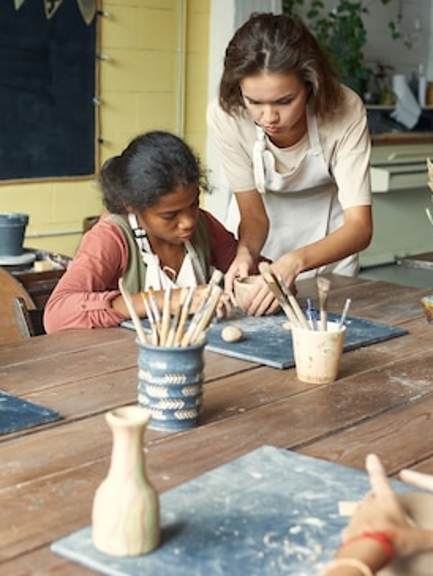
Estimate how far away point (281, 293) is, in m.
2.029
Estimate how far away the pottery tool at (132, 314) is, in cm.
163.6
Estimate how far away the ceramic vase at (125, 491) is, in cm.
114.5
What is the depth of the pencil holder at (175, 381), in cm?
161.6
